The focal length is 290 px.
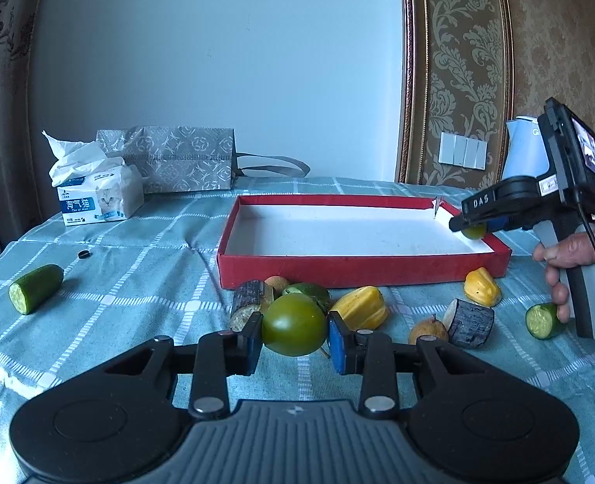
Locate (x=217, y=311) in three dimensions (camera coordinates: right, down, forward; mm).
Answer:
(-63, 54, 220)

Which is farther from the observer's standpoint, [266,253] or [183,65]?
[183,65]

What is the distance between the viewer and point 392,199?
1.376ft

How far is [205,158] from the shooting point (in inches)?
19.89

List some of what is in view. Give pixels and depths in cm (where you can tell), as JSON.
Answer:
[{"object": "green tomato", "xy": [293, 324], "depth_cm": 12.7}, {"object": "small black ring", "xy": [83, 254]}, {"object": "red box", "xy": [360, 270], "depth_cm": 24.5}, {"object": "tissue pack", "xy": [97, 195], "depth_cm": 36.1}, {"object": "small brown fruit", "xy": [425, 330]}]

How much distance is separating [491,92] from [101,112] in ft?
3.888

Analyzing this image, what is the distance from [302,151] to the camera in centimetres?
78.4

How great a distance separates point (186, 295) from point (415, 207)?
0.353 m

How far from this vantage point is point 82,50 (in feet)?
1.925

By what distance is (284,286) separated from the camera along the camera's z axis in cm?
22.1

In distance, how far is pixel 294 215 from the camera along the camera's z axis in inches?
16.09

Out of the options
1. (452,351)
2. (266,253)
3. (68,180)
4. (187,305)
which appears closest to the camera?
(452,351)

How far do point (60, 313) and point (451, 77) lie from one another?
3.073 feet

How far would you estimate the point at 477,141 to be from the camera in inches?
27.59

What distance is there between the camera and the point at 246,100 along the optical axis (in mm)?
721

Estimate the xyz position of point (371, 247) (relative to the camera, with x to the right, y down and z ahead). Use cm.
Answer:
(8.7, 0.6, 33.5)

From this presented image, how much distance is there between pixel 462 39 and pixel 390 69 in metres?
0.258

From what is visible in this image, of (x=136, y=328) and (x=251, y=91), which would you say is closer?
(x=136, y=328)
